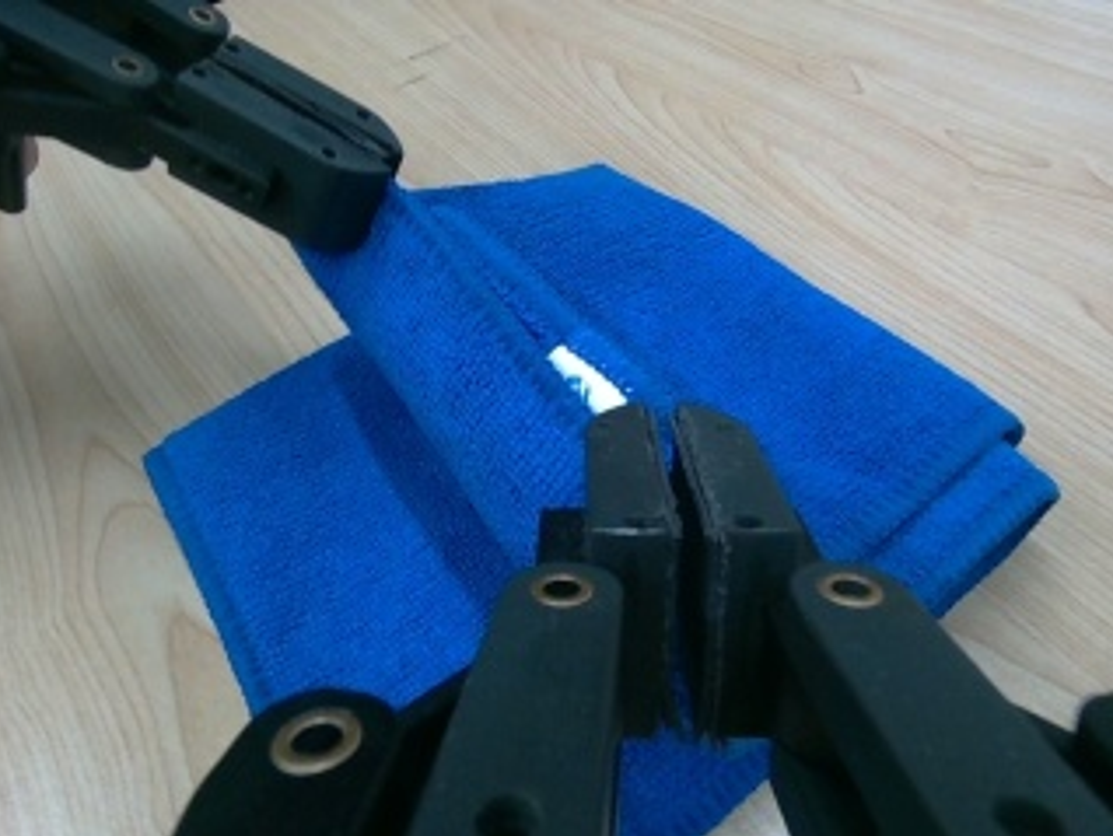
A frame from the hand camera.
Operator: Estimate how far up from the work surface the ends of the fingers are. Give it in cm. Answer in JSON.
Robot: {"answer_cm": 6.3}
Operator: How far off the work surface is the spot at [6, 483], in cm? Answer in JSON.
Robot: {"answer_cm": 0.0}
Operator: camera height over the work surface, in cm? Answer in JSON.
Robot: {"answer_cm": 15.4}
